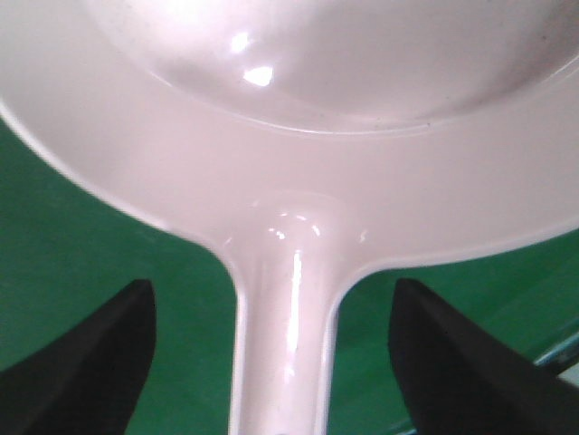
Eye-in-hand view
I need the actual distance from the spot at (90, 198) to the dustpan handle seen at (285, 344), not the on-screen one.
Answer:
about 5.0 inches
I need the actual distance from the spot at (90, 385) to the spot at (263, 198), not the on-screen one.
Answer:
about 2.8 inches
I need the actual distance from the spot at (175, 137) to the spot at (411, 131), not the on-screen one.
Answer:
about 3.2 inches
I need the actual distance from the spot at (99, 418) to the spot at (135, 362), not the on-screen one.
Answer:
about 0.7 inches
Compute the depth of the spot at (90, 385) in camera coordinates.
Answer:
about 3.2 inches
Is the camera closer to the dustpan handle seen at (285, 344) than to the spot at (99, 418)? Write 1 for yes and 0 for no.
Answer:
0
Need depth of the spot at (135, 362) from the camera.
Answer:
about 4.1 inches
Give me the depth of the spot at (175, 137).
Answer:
about 5.9 inches
